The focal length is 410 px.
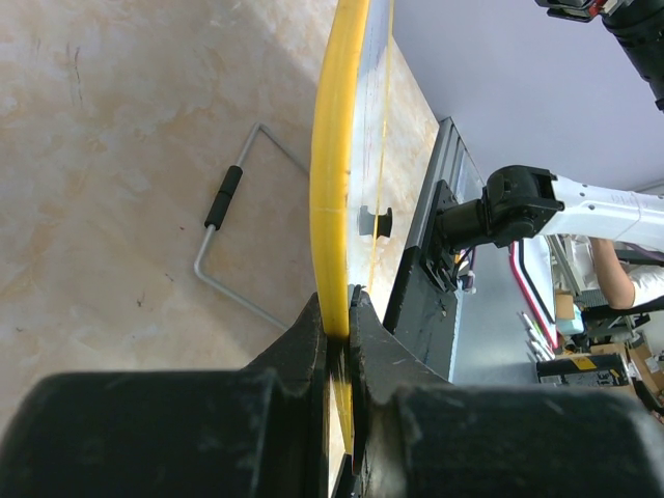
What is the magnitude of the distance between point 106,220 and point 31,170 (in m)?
0.039

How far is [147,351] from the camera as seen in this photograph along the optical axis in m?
0.213

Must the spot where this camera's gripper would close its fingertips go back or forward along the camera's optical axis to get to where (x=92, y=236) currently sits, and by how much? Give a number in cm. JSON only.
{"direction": "forward", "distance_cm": 5.7}

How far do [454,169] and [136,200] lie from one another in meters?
0.597

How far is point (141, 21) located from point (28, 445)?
0.306 meters

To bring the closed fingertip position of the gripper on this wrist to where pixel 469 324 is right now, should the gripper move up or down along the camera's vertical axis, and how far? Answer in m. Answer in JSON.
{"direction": "down", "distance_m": 0.089}

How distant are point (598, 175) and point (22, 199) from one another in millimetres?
918

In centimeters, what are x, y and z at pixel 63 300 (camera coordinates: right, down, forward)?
(-12.8, 2.4, 18.8)

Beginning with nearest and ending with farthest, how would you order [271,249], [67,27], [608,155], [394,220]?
[67,27], [271,249], [394,220], [608,155]

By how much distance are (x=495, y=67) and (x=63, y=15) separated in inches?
26.30

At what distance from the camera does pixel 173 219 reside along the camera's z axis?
0.246 meters

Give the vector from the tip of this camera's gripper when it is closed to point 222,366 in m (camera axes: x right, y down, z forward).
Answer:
(-0.071, 0.052, 0.097)

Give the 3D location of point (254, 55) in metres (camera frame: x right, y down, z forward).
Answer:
(-0.072, -0.170, 0.352)

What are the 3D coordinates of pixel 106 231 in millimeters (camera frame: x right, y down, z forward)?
(-122, -9, 212)

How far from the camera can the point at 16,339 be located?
17.0 cm

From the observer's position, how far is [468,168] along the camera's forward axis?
791 mm

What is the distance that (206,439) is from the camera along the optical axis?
0.030m

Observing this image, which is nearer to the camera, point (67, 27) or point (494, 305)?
point (67, 27)

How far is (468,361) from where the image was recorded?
1.799 ft

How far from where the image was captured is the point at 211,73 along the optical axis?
0.997 feet

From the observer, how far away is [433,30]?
68.6cm

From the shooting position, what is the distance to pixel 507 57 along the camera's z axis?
685 mm

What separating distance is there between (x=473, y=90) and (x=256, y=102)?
21.09 inches

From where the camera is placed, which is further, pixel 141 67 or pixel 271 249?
pixel 271 249

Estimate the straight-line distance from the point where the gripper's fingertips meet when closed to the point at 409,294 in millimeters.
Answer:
324

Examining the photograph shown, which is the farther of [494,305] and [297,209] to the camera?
[494,305]

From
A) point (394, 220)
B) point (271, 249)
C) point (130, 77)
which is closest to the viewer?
point (130, 77)
